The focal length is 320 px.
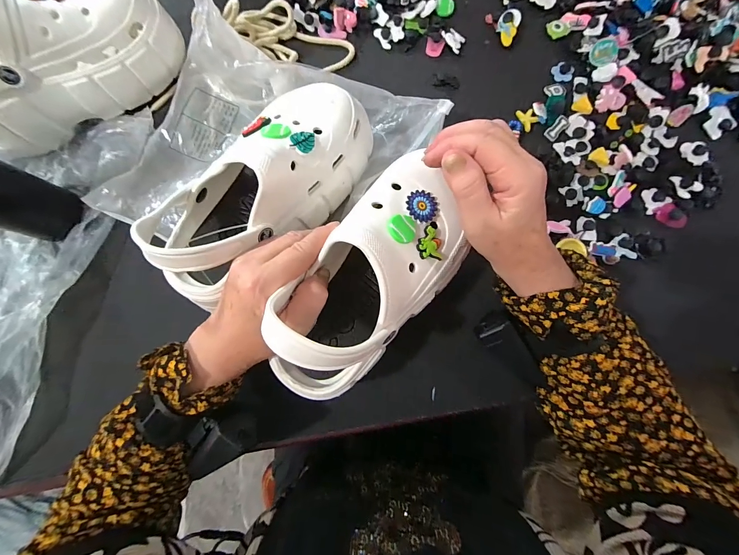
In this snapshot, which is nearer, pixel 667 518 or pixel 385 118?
pixel 667 518

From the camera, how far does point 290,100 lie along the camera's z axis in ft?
0.99

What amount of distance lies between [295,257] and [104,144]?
13.42 inches

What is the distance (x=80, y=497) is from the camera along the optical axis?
0.827ft

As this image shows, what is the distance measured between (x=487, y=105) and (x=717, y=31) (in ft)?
0.79

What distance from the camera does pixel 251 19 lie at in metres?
0.39

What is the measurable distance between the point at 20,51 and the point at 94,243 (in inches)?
7.63

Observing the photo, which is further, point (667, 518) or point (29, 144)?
point (29, 144)

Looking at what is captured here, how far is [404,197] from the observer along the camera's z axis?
257 mm

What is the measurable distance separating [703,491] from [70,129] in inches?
27.22

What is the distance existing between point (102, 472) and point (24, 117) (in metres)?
0.38

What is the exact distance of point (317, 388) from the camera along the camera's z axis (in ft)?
0.86

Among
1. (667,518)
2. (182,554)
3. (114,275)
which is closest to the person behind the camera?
(667,518)

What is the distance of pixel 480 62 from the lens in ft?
1.24

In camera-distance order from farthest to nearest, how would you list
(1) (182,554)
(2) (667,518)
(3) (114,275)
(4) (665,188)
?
(3) (114,275), (4) (665,188), (1) (182,554), (2) (667,518)

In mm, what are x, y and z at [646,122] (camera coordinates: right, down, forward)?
(294, -165, 340)

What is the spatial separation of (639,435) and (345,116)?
0.35 metres

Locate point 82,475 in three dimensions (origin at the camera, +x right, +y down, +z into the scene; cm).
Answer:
(-23.0, 15.8, 25.6)

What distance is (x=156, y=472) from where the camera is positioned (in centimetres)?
25.9

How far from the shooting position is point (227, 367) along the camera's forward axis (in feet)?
0.80

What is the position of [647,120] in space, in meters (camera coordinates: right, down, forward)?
(0.295, -0.166, 0.340)

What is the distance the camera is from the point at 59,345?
36.1 centimetres

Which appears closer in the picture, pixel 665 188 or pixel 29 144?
pixel 665 188
